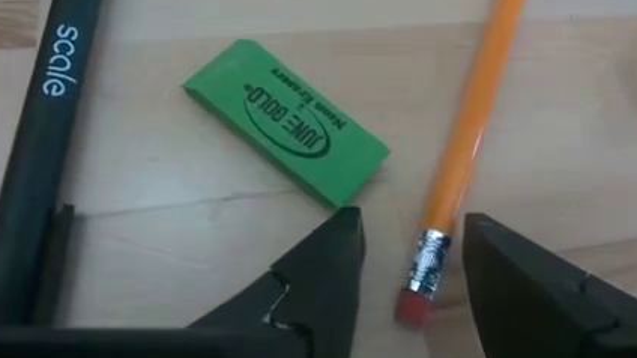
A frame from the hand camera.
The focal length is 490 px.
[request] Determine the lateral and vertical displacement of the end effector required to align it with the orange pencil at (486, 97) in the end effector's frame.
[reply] Right by 1.8 centimeters, then up by 2.6 centimeters
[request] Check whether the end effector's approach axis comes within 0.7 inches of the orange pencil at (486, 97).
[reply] No
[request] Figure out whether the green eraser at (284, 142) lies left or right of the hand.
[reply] Left
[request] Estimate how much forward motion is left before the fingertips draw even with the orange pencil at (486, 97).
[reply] 1.6 centimeters
